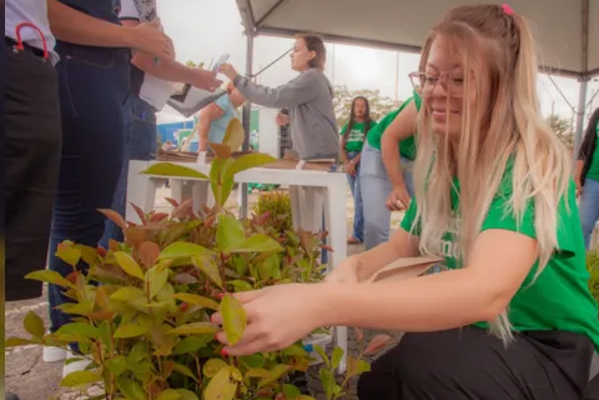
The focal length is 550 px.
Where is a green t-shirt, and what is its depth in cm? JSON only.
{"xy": [552, 283], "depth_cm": 127.5}
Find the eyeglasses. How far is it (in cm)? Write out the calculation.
Pixel: (437, 79)
Endpoints: (409, 79), (463, 86)
Size in the image = sqrt((463 - 409)^2 + (86 - 79)^2) = 54 px
True size ≈ 11.9 cm
Depth = focal length * true size / size in the image = 550 * 11.9 / 54 = 121.2 cm
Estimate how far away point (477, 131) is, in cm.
117.8
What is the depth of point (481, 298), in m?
0.886
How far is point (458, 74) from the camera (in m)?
1.172
